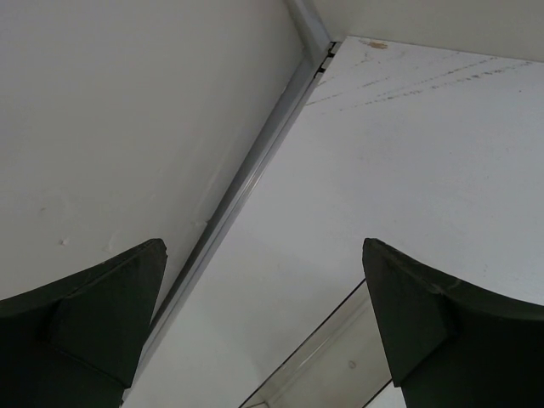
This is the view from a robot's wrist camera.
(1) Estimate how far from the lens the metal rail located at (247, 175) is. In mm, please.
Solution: It's 524 millimeters away.
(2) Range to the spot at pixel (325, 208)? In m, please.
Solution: It's roughly 0.430 meters from the lens.
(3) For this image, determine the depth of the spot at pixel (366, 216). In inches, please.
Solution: 15.8 inches.
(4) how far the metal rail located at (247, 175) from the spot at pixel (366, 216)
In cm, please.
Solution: Around 20.6 centimeters, point to point.
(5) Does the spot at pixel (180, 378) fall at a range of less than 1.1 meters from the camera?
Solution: Yes.
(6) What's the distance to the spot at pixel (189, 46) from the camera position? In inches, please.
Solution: Looks like 16.5 inches.
